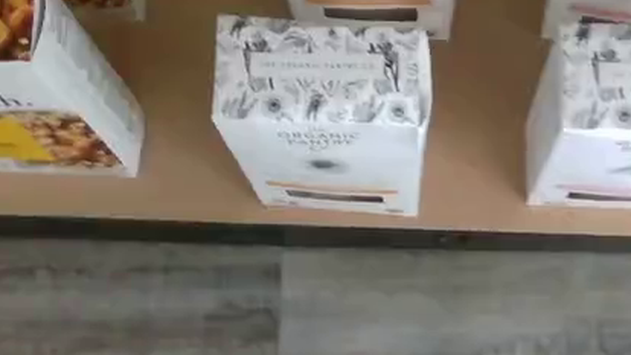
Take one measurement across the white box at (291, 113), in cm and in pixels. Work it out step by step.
Physical size ≈ 12.2 cm
Endpoints: (214, 108), (427, 124)
Apparent size = √((427 − 214)² + (124 − 108)²) = 214 px
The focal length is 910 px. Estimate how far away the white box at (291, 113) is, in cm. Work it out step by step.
Distance = focal length × physical size ÷ apparent size = 910 × 12.2 ÷ 214 = 51.9 cm
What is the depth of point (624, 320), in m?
0.760
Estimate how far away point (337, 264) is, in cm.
77.2
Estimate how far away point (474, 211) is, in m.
0.704
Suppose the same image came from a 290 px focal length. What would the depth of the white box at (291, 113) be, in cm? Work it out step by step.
Distance = focal length × physical size ÷ apparent size = 290 × 12.2 ÷ 214 = 16.5 cm
